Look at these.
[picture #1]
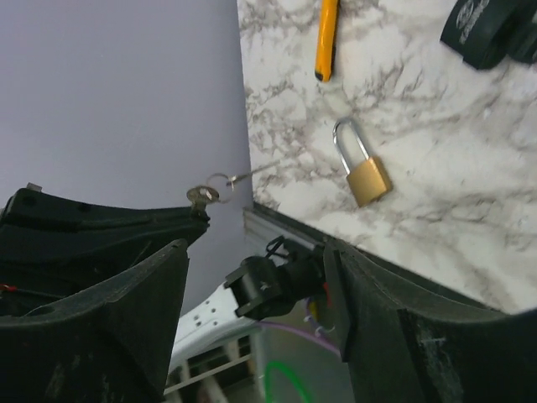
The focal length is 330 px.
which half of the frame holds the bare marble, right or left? Right.
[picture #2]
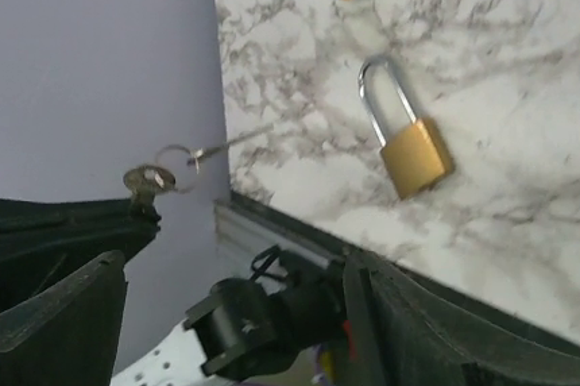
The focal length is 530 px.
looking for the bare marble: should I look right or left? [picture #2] Right.
